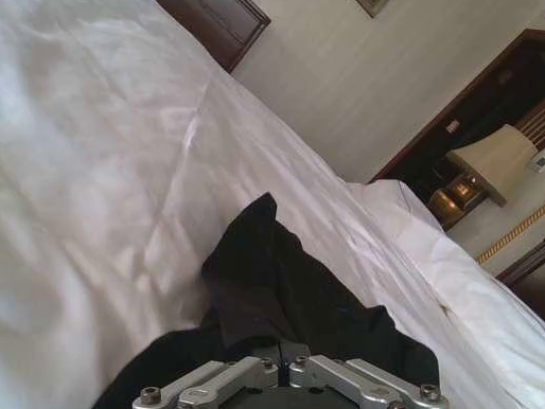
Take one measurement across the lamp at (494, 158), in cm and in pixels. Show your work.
Actual span: about 33.6 cm
Edge pixels: (476, 178), (519, 131)
Apparent span = sqrt((519 - 476)^2 + (178 - 131)^2) = 64 px
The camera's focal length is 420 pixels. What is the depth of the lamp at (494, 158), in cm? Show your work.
Distance from the camera = focal length * actual span / apparent span = 420 * 33.6 / 64 = 220.5 cm
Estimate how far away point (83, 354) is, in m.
0.19
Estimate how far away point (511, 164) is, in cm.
222.0
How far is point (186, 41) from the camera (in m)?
1.12
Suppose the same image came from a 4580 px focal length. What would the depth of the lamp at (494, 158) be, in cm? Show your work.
Distance from the camera = focal length * actual span / apparent span = 4580 * 33.6 / 64 = 2404.5 cm
